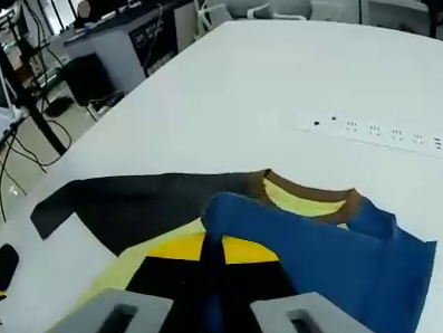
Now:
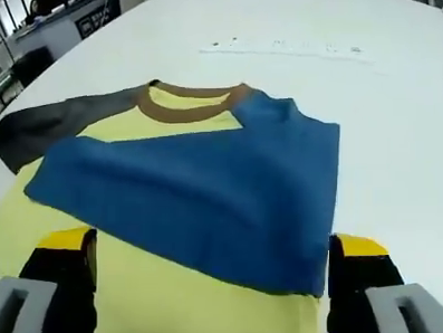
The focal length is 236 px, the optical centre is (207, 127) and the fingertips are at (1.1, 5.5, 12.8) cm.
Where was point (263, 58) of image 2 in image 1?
[359, 148]
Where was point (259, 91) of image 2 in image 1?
[367, 199]
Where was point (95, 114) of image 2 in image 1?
[205, 198]
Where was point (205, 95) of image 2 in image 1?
[319, 198]
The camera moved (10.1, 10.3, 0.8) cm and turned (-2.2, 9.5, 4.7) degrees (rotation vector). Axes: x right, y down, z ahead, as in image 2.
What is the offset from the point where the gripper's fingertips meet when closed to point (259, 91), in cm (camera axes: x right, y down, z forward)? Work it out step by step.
Same point in image 1: (367, 199)
Lens distortion: too large to triangulate
Estimated depth ≈ 25.2 cm
Right of the camera ≈ 5.7 cm
Down from the camera ≈ -4.0 cm
From the fingertips = (right, down, depth) - fingertips = (5.7, -4.0, 25.2) - (1.1, 5.5, 12.8) = (4.6, -9.5, 12.4) cm
Between the fingers? no
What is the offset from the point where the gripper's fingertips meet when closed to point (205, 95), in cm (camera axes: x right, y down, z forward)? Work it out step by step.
Same point in image 1: (319, 198)
Lens distortion: too large to triangulate
Estimated depth ≈ 26.6 cm
Right of the camera = (x - centre x) · depth / focal length = (205 - 207) · 26.6 / 236 = -0.2 cm
Down from the camera = (y - centre y) · depth / focal length = (95 - 127) · 26.6 / 236 = -3.6 cm
From the fingertips = (right, down, depth) - fingertips = (-0.2, -3.6, 26.6) - (1.1, 5.5, 12.8) = (-1.3, -9.1, 13.8) cm
Between the fingers? no
